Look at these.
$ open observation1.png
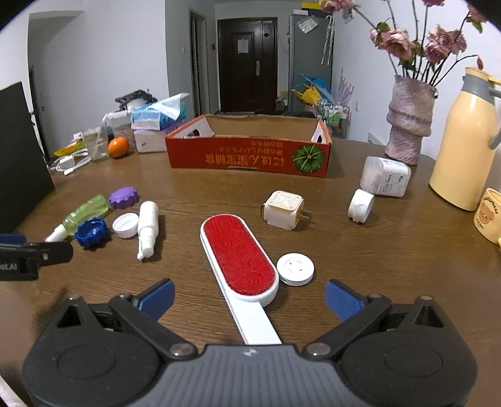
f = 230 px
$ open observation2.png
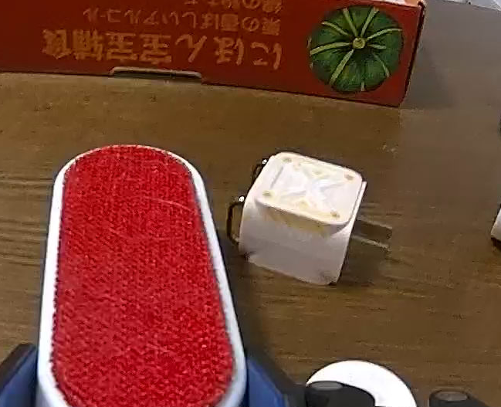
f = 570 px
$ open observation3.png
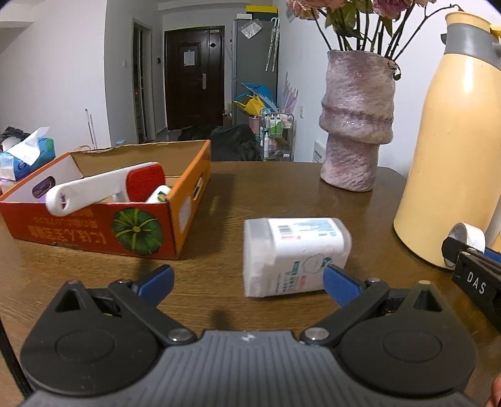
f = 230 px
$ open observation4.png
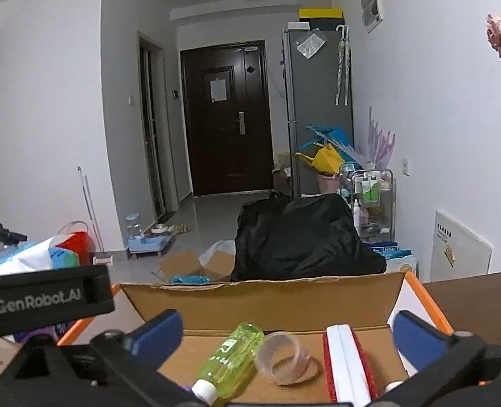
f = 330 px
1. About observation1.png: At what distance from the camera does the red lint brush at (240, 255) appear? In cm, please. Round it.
23
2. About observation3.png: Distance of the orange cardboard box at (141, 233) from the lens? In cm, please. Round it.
22
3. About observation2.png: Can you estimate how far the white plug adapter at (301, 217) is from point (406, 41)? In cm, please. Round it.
18
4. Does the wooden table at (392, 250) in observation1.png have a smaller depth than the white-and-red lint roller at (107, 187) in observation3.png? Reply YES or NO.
NO
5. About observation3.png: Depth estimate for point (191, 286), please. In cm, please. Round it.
21
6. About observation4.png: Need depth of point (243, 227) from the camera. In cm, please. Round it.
136
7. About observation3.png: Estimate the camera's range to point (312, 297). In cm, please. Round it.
20
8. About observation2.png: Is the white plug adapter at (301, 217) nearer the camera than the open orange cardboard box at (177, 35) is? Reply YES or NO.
YES
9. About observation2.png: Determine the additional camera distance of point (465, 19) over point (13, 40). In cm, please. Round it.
23
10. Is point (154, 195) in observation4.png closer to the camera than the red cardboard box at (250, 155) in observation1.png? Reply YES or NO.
NO
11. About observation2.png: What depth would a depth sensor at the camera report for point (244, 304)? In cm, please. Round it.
22
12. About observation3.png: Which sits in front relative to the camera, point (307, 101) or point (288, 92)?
point (307, 101)
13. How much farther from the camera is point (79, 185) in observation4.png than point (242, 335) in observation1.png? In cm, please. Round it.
234
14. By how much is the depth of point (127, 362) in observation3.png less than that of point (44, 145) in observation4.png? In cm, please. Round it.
240
